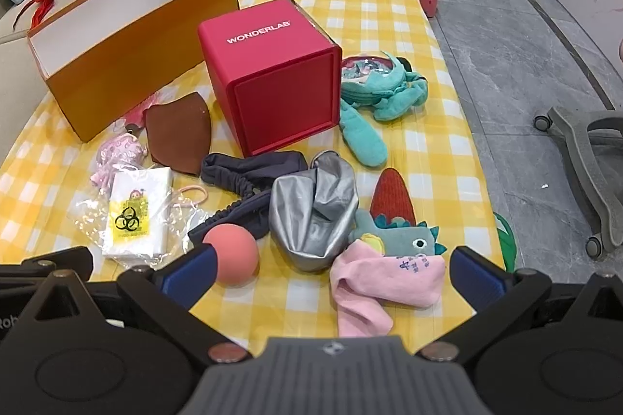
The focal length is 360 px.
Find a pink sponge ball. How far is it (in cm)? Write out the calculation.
Pixel: (234, 246)
Opposite edges: (223, 223), (243, 283)
Size in pixels = √((243 - 223)² + (283 - 223)²) = 63 px
Actual size ≈ 5.2 cm
Distance = focal length · actual size / size in pixels = 360 · 5.2 / 63 = 29.7 cm
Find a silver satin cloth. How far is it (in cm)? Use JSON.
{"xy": [315, 204], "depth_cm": 32.0}
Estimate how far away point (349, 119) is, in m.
0.40
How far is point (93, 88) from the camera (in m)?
0.36
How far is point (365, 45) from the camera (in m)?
0.50
